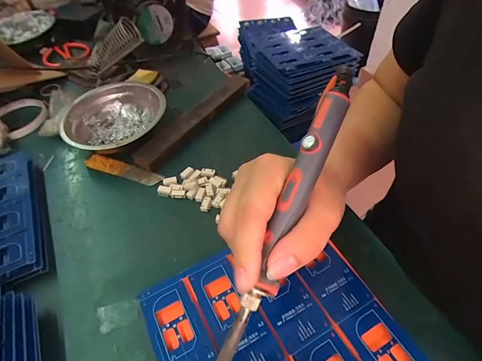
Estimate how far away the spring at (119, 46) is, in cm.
42.7
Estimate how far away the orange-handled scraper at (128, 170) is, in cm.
36.3
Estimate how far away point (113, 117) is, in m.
0.364
